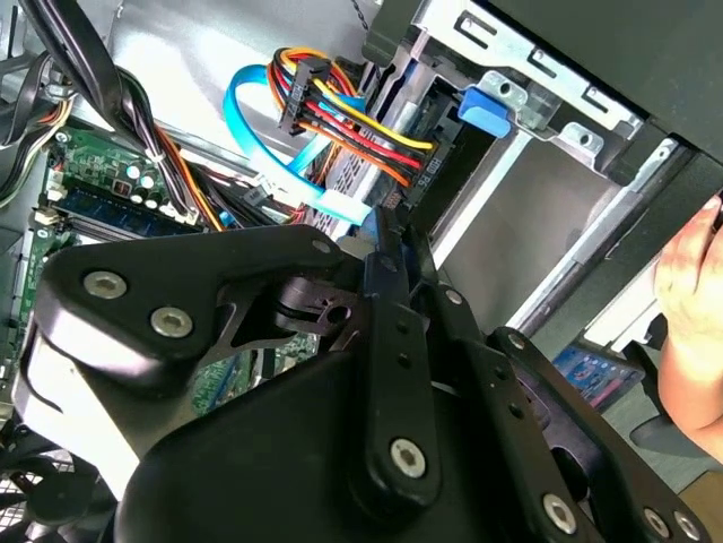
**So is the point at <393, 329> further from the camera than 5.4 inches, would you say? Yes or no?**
no

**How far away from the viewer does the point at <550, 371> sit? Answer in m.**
Maybe 0.110 metres.

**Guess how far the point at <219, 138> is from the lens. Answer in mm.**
292 millimetres or so.

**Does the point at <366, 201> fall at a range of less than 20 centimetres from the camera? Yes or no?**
yes

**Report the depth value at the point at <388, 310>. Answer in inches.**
It's roughly 3.8 inches from the lens.

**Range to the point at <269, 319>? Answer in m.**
About 0.109 metres from the camera.

